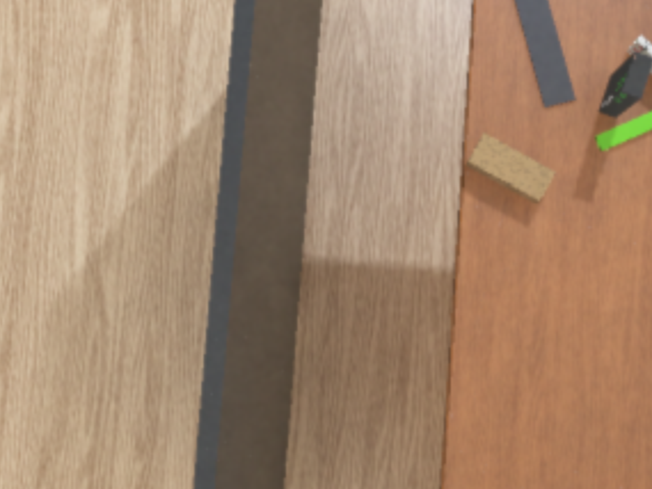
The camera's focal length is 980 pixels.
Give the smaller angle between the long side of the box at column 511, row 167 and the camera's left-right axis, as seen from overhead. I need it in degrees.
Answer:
30 deg
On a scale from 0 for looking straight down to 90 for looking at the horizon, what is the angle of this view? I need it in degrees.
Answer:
5 deg
